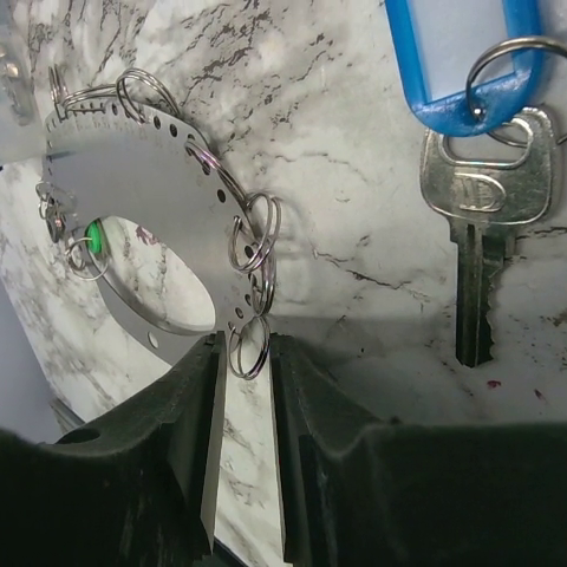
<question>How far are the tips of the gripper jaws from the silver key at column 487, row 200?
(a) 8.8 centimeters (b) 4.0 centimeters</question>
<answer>(a) 8.8 centimeters</answer>
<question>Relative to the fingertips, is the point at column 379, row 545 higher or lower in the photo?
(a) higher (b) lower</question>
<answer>(b) lower</answer>
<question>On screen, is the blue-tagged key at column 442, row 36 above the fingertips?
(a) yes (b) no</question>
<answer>(a) yes</answer>
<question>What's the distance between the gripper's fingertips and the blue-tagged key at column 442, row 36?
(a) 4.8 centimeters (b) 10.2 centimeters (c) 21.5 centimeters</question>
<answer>(b) 10.2 centimeters</answer>
